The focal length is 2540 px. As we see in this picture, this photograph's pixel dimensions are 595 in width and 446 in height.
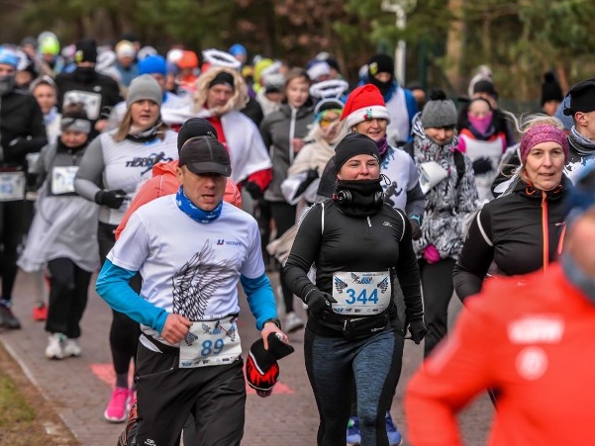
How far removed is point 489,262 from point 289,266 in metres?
1.45

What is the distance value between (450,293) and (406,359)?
4192 millimetres

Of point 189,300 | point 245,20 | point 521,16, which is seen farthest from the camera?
point 245,20

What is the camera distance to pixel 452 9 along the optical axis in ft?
113

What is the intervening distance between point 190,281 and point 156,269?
16cm

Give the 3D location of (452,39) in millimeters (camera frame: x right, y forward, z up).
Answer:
(2269, 37054, 2688)

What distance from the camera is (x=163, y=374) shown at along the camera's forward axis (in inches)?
441

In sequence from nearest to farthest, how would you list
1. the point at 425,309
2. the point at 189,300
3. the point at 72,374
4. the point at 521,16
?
the point at 189,300, the point at 425,309, the point at 72,374, the point at 521,16

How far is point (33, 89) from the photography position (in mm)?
25474

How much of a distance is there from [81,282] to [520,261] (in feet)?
30.6

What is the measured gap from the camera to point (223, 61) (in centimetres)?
2258

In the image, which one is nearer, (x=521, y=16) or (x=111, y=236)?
(x=111, y=236)

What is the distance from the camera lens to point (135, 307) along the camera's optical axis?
10.9 metres

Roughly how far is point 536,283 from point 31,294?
20.0m

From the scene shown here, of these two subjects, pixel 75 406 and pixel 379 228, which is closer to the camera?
pixel 379 228

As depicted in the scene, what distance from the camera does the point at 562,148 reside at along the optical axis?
1146 cm

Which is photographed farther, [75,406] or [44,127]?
[44,127]

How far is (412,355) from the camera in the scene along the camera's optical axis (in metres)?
20.5

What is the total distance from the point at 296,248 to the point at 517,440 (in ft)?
20.0

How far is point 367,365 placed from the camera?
40.8 feet

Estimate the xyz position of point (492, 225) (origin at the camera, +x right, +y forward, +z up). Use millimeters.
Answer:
(853, 11099, -13)

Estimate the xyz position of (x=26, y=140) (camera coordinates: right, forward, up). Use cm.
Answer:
(-236, 2210, 71)

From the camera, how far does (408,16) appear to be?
3359 centimetres
